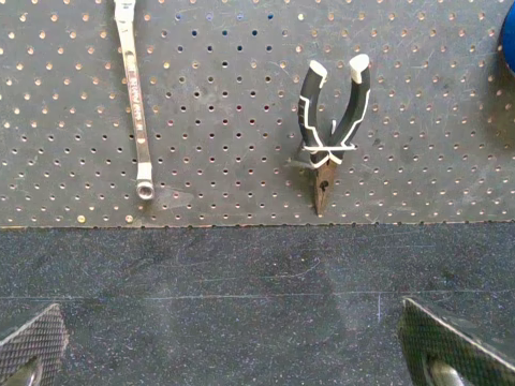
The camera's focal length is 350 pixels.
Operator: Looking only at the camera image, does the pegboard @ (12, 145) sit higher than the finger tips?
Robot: Yes.
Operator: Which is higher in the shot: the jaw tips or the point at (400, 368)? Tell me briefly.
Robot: The jaw tips are higher in the shot.
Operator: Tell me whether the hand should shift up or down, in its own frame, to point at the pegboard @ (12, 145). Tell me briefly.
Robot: You'd move down.
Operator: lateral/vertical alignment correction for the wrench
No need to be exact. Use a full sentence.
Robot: 93 mm to the left and 74 mm up should do it.
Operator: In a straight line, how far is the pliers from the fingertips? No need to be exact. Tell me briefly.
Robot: The pliers are 278 mm away.
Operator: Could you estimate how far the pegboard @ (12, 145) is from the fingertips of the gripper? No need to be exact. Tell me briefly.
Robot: Close to 327 mm.
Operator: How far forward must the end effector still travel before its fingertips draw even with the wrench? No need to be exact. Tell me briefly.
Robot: Approx. 230 mm.
